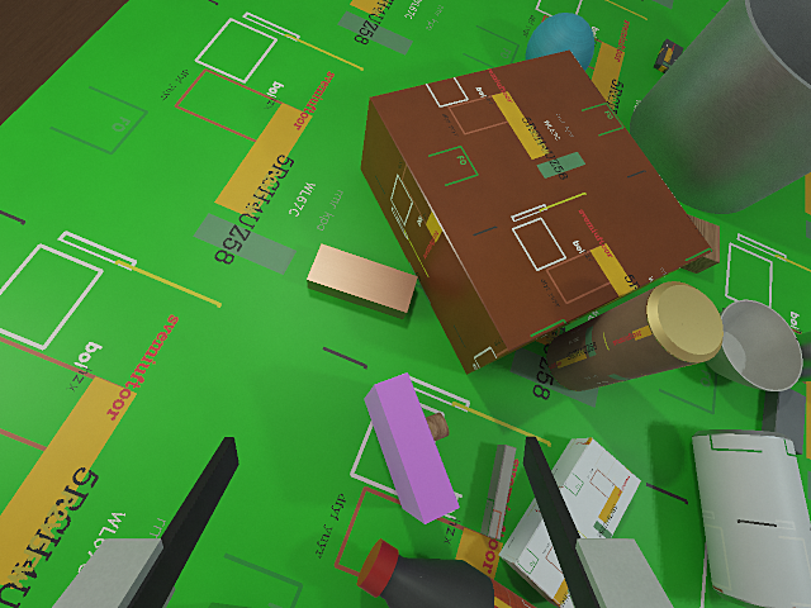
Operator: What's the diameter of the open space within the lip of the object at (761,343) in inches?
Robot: 3.2 inches.
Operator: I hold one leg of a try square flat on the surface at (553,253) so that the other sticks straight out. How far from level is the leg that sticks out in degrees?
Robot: 90 deg.
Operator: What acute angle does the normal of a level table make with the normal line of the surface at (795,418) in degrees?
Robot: 0 deg.
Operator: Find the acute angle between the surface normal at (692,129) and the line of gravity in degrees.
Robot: 89 deg.
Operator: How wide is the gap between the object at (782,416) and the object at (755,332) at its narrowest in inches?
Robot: 0.7 inches.
